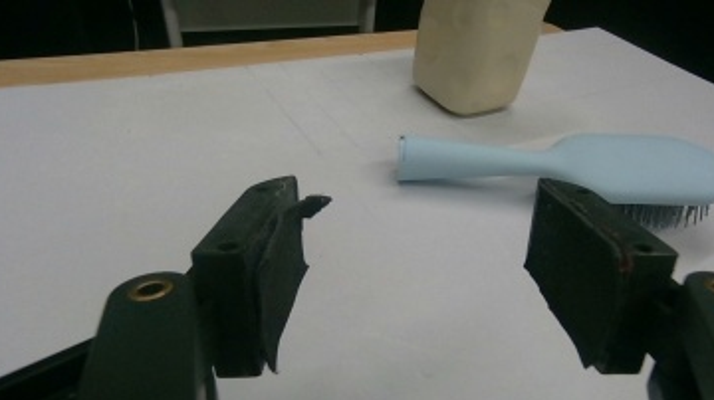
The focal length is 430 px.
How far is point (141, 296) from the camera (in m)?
0.074
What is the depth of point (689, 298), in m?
0.072
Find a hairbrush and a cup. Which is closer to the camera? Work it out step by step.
Hairbrush: pixel (570, 169), depth ~ 27.5 cm
Cup: pixel (476, 50), depth ~ 32.9 cm
Depths: 27.5 < 32.9
Closer to the camera: hairbrush
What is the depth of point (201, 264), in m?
0.075
